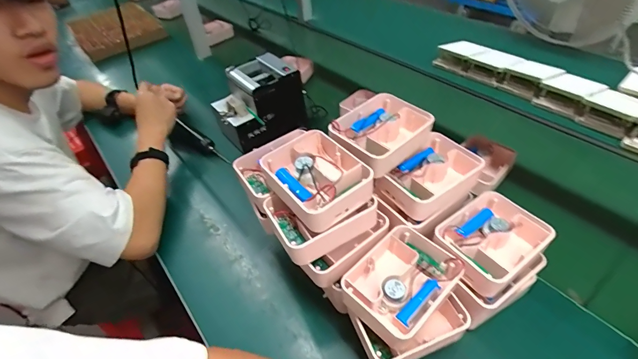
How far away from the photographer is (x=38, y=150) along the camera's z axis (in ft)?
1.65

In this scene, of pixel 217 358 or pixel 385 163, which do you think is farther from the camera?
pixel 385 163

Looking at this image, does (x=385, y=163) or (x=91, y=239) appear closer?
(x=385, y=163)

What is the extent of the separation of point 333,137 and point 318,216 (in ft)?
0.43

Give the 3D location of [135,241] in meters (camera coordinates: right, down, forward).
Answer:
(-0.301, 0.101, 0.560)

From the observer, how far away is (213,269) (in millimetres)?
581

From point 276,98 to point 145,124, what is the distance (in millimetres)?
302

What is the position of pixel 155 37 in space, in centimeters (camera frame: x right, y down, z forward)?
(-58.8, -51.3, 123.3)

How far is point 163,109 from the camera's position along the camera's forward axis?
2.444ft

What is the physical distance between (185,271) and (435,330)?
1.363 feet

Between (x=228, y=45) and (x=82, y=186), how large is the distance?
889 mm

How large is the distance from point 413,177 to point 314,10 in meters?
1.12

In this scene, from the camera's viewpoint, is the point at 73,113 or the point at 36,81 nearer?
the point at 36,81

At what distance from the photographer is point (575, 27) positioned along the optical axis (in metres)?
1.10

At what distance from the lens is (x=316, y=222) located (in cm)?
39.2

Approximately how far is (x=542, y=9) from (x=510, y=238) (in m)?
1.04

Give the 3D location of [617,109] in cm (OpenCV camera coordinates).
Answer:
(64.8, -15.3, 74.3)

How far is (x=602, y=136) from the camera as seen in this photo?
0.75 meters

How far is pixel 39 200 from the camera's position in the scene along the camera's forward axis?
498 millimetres

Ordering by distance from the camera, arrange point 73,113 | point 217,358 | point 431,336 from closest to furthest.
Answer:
1. point 217,358
2. point 431,336
3. point 73,113

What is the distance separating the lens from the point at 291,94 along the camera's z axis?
0.76 meters

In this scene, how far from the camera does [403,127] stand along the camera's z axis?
0.51 metres

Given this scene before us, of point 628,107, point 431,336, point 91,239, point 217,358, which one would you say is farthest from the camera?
point 628,107
